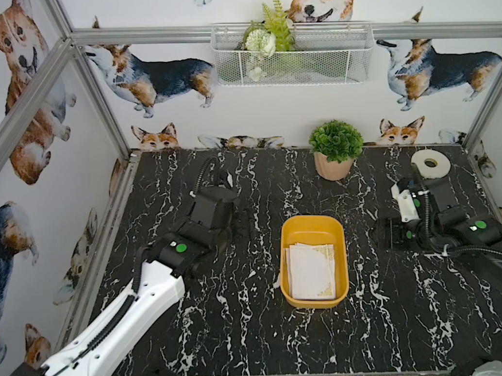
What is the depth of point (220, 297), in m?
0.909
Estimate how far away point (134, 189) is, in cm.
113.6
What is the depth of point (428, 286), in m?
0.925
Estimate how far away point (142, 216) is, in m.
1.076
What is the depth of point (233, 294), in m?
0.916
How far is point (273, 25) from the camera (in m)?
0.819
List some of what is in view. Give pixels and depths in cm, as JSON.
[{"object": "artificial fern with flower", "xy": [276, 32], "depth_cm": 83.0}, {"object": "potted green plant", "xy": [334, 144], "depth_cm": 101.2}, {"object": "aluminium frame rail", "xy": [83, 31], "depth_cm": 93.7}]
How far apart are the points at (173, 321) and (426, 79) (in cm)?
97.4
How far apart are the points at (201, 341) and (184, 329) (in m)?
0.054
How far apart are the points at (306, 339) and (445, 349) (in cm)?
31.8
